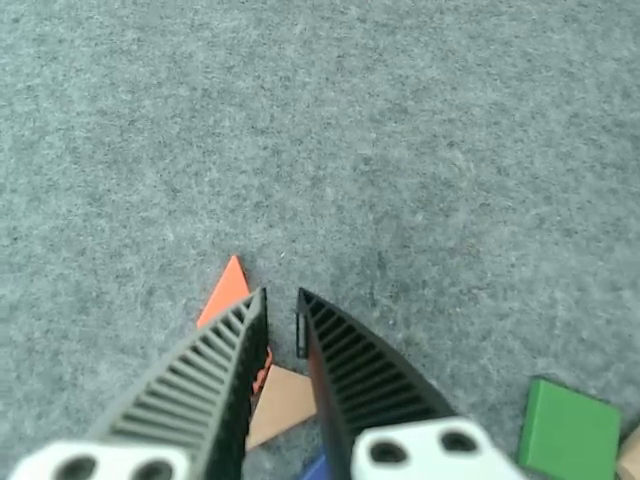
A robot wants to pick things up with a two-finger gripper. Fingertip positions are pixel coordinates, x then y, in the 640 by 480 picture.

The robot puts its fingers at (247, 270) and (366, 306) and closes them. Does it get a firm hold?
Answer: No

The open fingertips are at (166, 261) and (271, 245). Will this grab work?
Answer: No

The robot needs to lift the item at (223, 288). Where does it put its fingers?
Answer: [[174, 266], [283, 329]]

